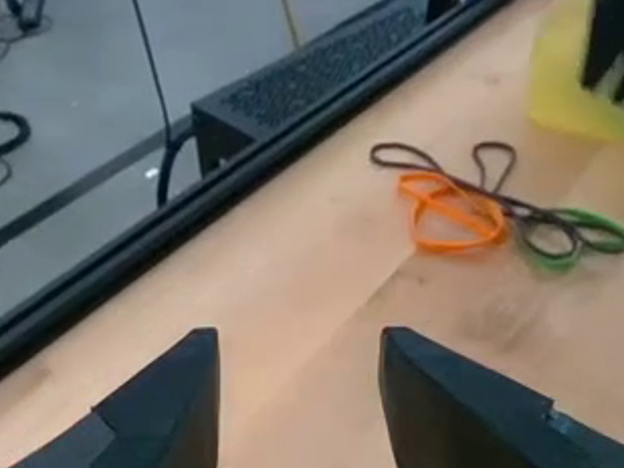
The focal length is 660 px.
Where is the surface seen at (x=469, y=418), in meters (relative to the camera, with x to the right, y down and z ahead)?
(0.017, 0.021, 0.075)

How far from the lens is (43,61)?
243.4 centimetres

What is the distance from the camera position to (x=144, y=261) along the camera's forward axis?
37.8 centimetres

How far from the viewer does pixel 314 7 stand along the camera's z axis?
2.682 metres

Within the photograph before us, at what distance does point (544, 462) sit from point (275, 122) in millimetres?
954

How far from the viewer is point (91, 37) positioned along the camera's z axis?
2579 millimetres

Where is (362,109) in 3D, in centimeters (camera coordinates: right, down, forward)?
(3.7, -9.5, 51.2)

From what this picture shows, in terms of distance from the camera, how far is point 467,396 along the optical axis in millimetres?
80

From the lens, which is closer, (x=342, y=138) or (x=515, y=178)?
(x=515, y=178)

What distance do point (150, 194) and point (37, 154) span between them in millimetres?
452

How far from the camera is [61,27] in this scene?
266.5cm

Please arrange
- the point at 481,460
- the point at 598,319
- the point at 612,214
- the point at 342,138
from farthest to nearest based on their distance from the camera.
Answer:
1. the point at 342,138
2. the point at 612,214
3. the point at 598,319
4. the point at 481,460

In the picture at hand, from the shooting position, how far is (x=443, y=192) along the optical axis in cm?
43.2

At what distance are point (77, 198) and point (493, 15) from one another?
4.687 ft

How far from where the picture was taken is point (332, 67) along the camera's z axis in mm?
1133

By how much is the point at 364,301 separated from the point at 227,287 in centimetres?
7.8

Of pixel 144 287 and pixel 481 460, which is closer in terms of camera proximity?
pixel 481 460

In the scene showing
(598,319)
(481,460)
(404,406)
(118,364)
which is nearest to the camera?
(481,460)

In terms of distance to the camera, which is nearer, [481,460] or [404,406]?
[481,460]

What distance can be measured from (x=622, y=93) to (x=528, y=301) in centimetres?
11.4

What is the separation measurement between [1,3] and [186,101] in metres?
1.245

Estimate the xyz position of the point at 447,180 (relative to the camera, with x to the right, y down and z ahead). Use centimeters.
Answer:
(8.5, -3.4, 43.3)

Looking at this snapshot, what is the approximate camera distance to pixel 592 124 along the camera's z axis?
0.477 metres
